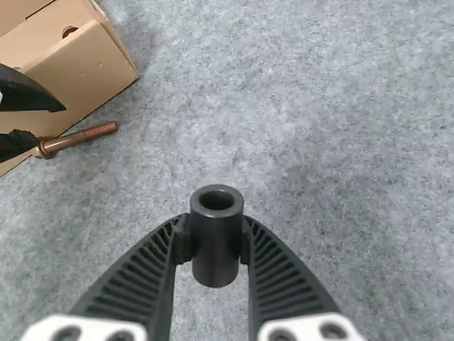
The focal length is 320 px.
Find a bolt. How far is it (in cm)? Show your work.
Location: (74, 138)
Edge pixels: (36, 150), (116, 131)
Apparent size = √((116 - 36)² + (150 - 131)²) = 82 px
True size ≈ 6.8 cm
Depth = focal length × true size / apparent size = 320 × 6.8 / 82 = 26.5 cm
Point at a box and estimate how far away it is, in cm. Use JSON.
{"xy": [64, 64], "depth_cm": 25.0}
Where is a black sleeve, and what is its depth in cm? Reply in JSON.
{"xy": [216, 214], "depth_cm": 11.3}
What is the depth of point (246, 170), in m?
0.242
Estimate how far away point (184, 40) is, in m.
0.310
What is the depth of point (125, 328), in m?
0.072
